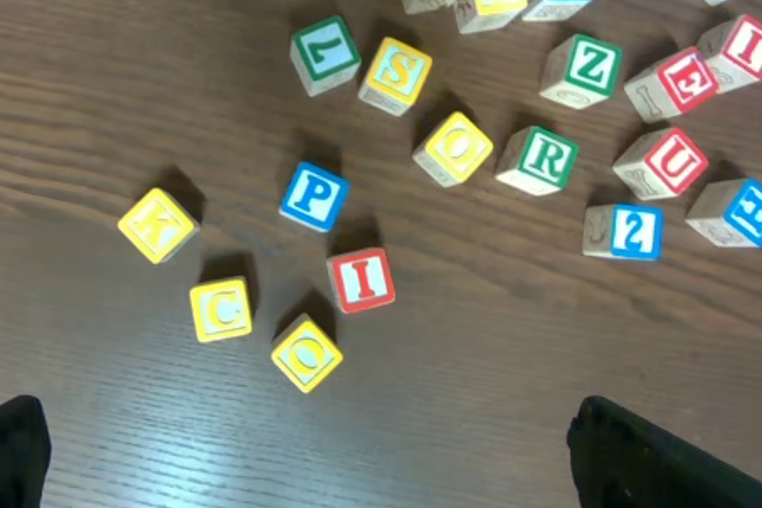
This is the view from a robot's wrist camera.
In which direction and by how much should the end effector translate sideways to align with the blue block located at (318, 190)? Tell me briefly.

0.8 centimetres to the right, approximately.

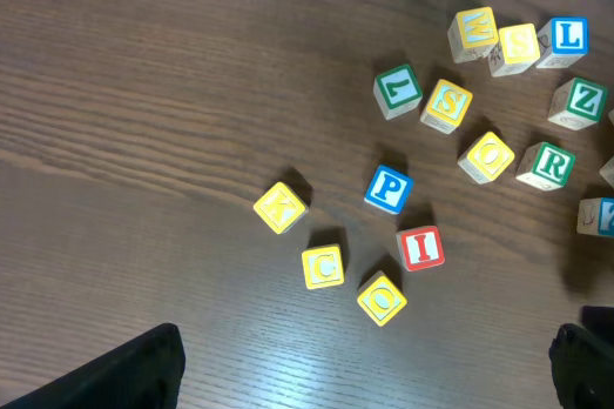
In which direction and by how much should the end effector translate sideways to align with the blue block located at (391, 186)? Tell me briefly.

2.2 centimetres to the right, approximately.

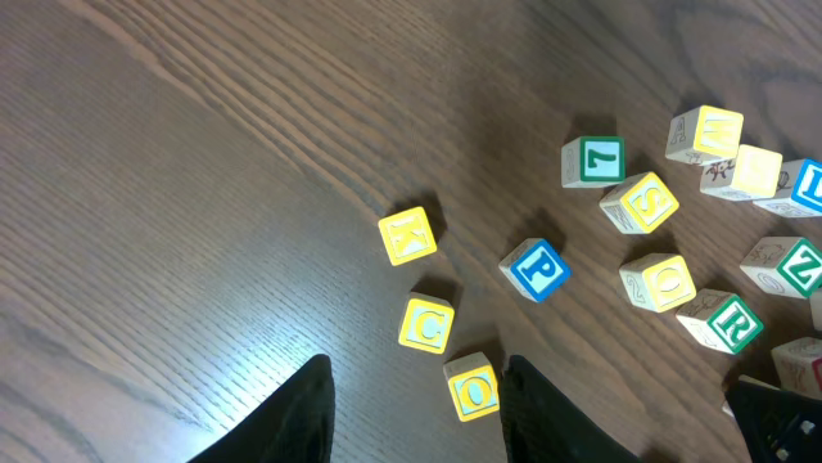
In which direction and by how much should the end effector translate sideways to align with the yellow block located at (406, 233)? Tell me briefly.

0.4 centimetres to the left, approximately.

